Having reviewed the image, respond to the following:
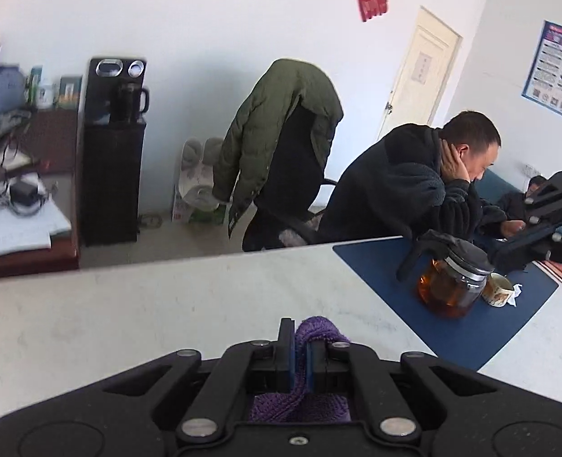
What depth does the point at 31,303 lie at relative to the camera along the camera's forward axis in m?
0.372

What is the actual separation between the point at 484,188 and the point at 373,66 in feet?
4.739

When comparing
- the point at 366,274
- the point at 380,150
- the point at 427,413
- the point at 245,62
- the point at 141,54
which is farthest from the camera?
the point at 245,62

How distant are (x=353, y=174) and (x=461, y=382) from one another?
41.47 inches

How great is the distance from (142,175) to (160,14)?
0.932 metres

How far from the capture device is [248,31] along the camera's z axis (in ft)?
5.622

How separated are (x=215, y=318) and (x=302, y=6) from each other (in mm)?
2004

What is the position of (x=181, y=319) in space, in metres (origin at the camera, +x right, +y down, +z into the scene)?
(-0.139, 0.124, 0.440)

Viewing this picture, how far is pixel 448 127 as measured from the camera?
3.063 feet

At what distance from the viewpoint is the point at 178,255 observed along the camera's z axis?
5.992 ft

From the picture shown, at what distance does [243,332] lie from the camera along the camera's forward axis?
0.451m

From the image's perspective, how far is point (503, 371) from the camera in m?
0.482

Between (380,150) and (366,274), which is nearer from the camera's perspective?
(366,274)

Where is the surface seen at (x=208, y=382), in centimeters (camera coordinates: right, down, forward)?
(-1.8, 3.7, 7.5)

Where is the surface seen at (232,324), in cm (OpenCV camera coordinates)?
(-6.9, 13.5, 45.9)

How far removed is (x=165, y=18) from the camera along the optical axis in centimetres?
144.9

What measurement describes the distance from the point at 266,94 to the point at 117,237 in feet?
3.779

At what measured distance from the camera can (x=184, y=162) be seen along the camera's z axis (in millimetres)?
1886

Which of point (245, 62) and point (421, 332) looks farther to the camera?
point (245, 62)

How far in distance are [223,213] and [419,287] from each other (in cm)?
160.8

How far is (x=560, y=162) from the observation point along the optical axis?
2.061 meters

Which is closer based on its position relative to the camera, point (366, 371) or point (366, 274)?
point (366, 371)

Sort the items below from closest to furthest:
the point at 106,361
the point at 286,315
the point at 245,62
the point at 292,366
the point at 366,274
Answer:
the point at 292,366 < the point at 106,361 < the point at 286,315 < the point at 366,274 < the point at 245,62
